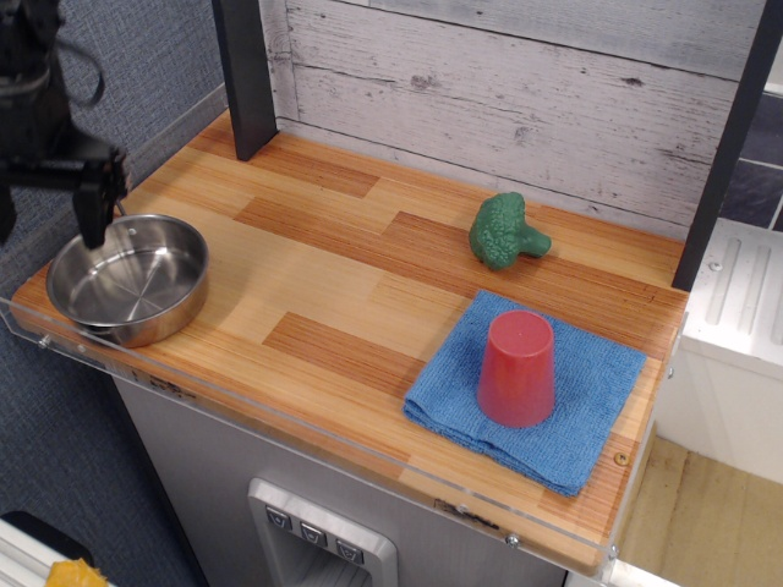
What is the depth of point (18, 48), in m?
0.350
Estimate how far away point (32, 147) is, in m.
0.387
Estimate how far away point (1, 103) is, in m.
0.368
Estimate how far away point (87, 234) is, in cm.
42.9
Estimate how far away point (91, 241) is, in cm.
43.4
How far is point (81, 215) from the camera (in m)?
0.418
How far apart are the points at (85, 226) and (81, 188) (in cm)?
2.8
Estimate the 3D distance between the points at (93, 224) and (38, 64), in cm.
9.1
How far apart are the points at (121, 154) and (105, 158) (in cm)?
0.8
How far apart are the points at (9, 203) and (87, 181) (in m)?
0.071
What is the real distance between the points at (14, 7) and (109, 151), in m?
0.084
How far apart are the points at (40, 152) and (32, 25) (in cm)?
7.0
